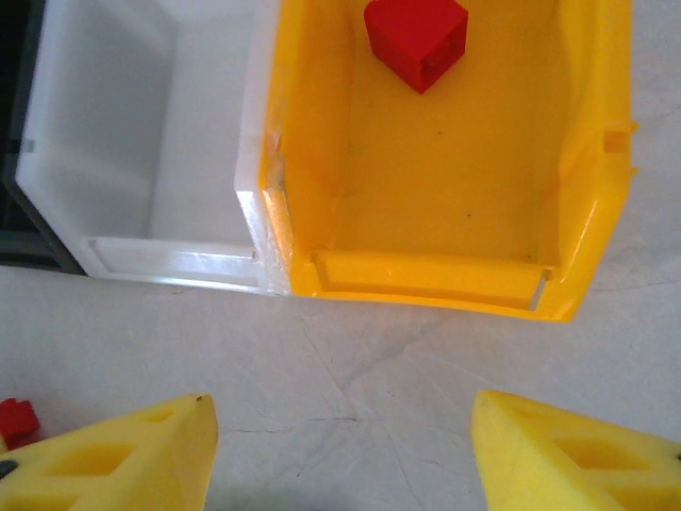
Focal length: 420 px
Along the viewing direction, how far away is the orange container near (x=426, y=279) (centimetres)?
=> 17.7 cm
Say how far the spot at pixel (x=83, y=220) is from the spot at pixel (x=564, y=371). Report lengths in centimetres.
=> 24.3 cm
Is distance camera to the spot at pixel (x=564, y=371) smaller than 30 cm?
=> yes
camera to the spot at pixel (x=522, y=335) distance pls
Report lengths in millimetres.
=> 198 mm
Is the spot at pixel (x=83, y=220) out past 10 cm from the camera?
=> yes
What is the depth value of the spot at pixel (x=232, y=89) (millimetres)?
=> 254 mm
